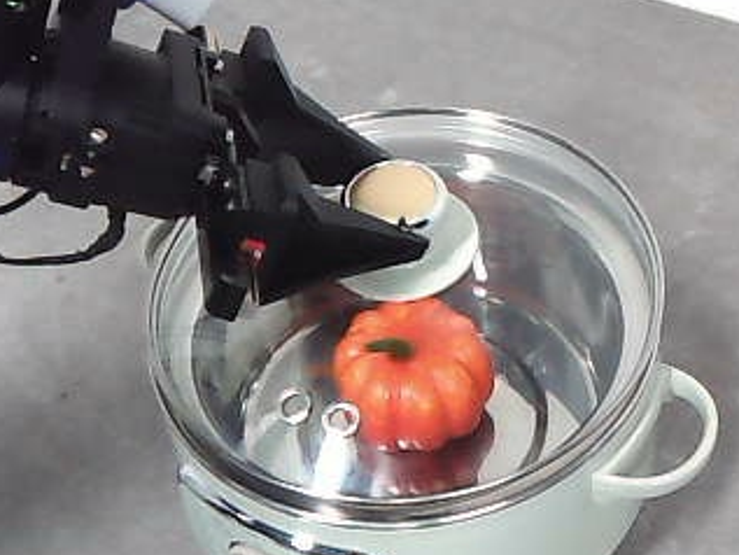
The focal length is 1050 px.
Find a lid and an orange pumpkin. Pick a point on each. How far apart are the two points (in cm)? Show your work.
Lid: pixel (555, 278), depth ~ 55.3 cm
Orange pumpkin: pixel (411, 364), depth ~ 50.8 cm
Offset in the image plane ~ 8.7 cm
Depth offset = 55.3 - 50.8 = 4.5 cm
Distance = sqrt(offset in the image plane**2 + depth offset**2) = sqrt(8.7**2 + 4.5**2) = 9.8 cm
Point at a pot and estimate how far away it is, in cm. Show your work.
Location: (360, 539)
Edges: (180, 464), (661, 288)
Apparent size = sqrt((661 - 180)**2 + (464 - 288)**2) = 512 px
Real size ~ 23.0 cm
Depth = focal length * real size / apparent size = 1050 * 23.0 / 512 = 47.2 cm
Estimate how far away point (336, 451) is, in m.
0.545
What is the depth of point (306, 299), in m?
0.579
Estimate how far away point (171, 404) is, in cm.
47.1
